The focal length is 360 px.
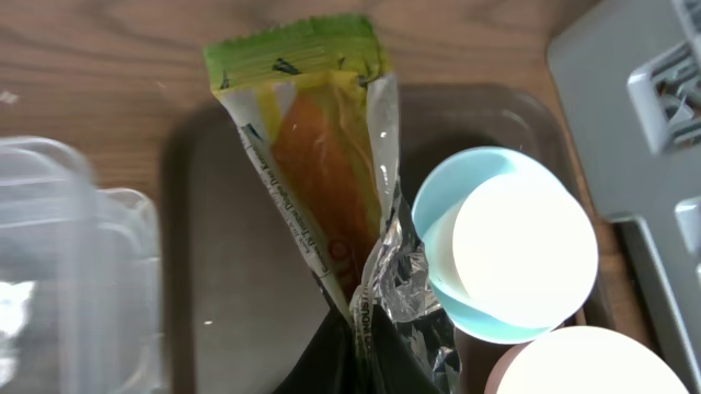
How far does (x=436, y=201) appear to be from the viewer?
225 mm

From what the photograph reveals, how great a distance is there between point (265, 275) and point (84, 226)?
0.380ft

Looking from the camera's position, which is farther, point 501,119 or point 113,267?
point 501,119

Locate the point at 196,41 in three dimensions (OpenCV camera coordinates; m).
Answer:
(-0.117, -0.117, 0.263)

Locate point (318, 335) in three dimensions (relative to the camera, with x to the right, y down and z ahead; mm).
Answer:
(-7, 29, 74)

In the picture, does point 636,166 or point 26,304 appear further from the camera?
point 636,166

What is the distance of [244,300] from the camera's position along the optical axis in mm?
229

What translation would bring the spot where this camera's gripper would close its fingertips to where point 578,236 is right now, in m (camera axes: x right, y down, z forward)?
(0.116, -0.014, 0.085)

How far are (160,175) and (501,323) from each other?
0.234 metres

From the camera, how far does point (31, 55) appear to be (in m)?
0.241

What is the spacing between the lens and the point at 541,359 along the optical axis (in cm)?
20.7

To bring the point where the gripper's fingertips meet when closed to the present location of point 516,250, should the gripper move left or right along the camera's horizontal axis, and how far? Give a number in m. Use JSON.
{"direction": "right", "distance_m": 0.082}

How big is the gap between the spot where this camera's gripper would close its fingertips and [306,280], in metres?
0.148

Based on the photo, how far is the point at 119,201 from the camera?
22.4 cm

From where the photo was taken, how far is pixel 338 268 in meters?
0.084

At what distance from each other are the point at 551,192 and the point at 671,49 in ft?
0.482

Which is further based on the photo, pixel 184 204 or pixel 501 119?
pixel 501 119

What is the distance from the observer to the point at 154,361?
0.209 m

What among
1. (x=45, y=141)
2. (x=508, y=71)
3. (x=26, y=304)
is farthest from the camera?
(x=508, y=71)

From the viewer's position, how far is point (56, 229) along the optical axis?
0.709 ft

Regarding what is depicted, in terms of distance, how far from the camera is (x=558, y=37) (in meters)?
0.314

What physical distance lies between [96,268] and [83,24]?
0.574 feet

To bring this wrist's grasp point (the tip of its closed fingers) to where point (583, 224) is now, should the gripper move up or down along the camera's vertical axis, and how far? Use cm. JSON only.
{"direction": "up", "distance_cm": 2.0}

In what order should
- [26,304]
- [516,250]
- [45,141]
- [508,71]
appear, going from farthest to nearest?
1. [508,71]
2. [45,141]
3. [26,304]
4. [516,250]

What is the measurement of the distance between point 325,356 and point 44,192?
0.244 metres

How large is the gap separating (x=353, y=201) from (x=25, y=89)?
275 millimetres

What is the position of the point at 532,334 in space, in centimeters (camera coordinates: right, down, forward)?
(10.4, 8.0, 20.6)
